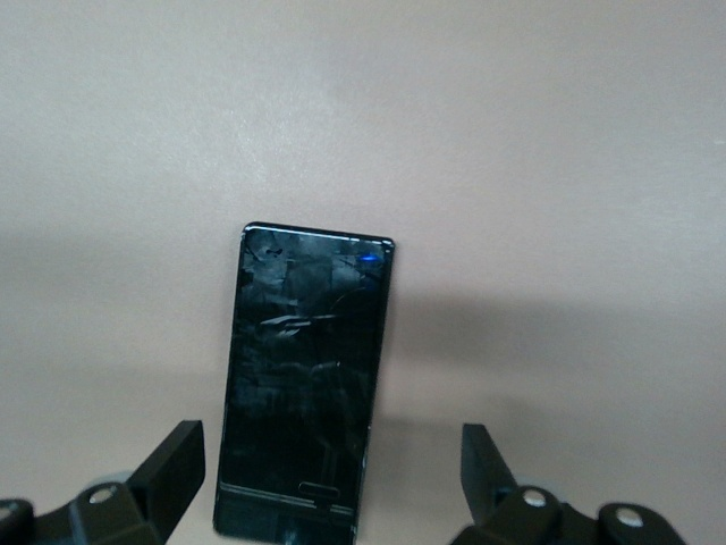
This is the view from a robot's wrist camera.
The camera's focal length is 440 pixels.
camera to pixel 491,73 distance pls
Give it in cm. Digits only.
20.3
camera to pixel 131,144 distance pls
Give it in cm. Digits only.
21.1
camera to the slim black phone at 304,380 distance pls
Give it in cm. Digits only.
20.8
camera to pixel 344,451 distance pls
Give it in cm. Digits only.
21.0
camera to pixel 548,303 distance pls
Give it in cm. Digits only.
21.2
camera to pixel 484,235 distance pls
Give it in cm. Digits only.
21.0
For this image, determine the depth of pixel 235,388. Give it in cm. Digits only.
21.0
